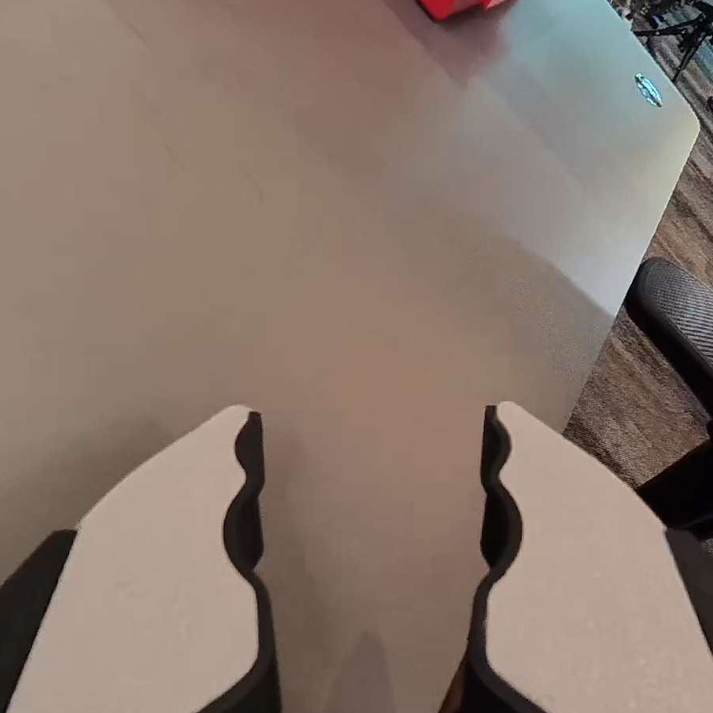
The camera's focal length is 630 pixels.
Determine whether pixel (707,487) is positioned farther from the camera than pixel (221,702). Write 1 for yes and 0 for no.
1
From the camera, how far is pixel (219,163)? Tell me briefly.
I'd say 24.7 centimeters.
Pixel (80,322) and pixel (123,84): which one is nearer to the camera? Tell me briefly.
Pixel (80,322) sits closer.
distance from camera to pixel (636,250)? Tell me briefly.
Roughly 42.1 centimeters.
Distance from pixel (219,163) to pixel (80,322)? Tell me briefly.
~9.1 centimeters
